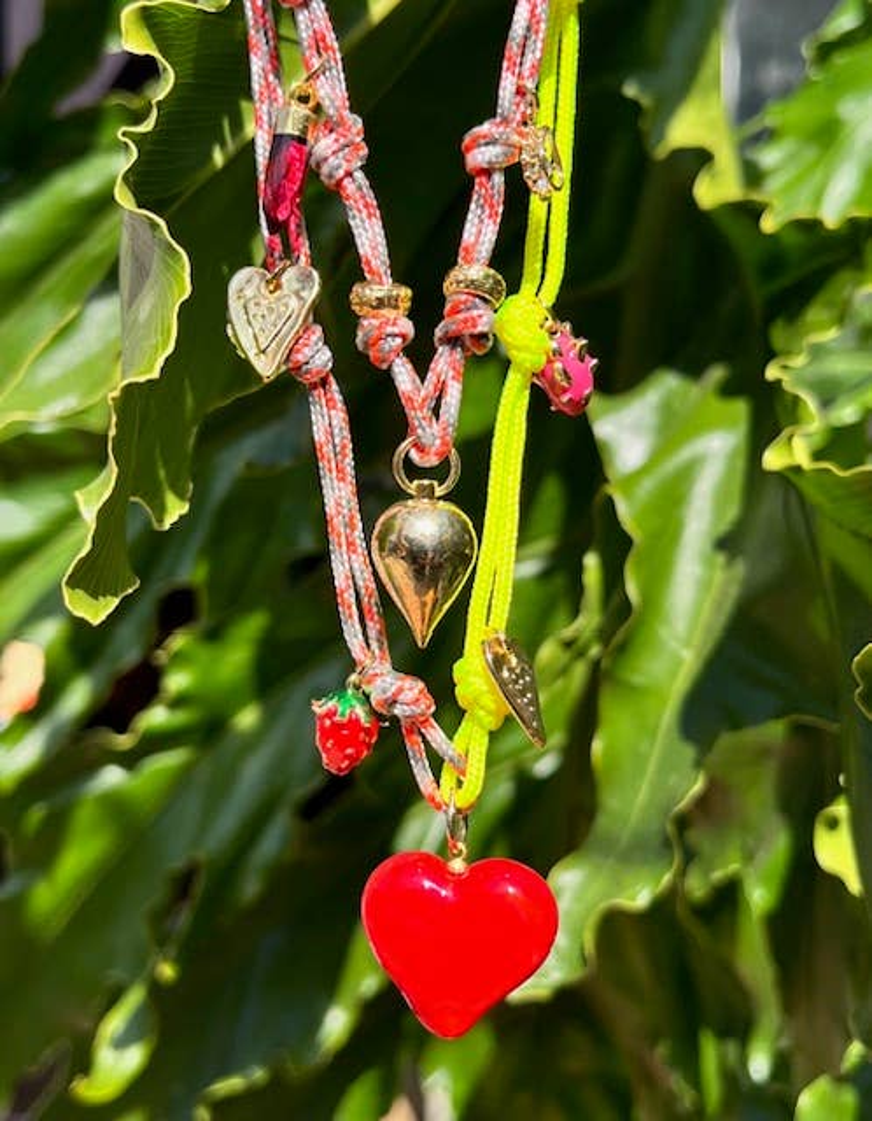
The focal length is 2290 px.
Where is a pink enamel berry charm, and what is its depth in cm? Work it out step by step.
Location: (568, 372)
Endpoints: (566, 323), (569, 415)
Size in the image = √((569 - 566)² + (415 - 323)²) = 92 px
Physical size ≈ 1.1 cm
Distance from the camera = focal length · physical size / size in the image = 2290 · 1.1 / 92 = 27.4 cm
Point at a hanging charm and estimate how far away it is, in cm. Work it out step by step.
Location: (424, 549)
Endpoints: (408, 440), (422, 647)
Size in the image = √((422 - 408)² + (647 - 440)²) = 207 px
Physical size ≈ 2.4 cm
Distance from the camera = focal length · physical size / size in the image = 2290 · 2.4 / 207 = 26.6 cm
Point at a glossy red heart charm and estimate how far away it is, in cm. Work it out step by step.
Location: (457, 934)
Endpoints: (365, 929), (554, 937)
Size in the image = √((554 - 365)² + (937 - 929)²) = 189 px
Physical size ≈ 2.2 cm
Distance from the camera = focal length · physical size / size in the image = 2290 · 2.2 / 189 = 26.7 cm
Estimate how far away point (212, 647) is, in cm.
33.7
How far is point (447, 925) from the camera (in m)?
0.27
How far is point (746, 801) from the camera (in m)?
0.33
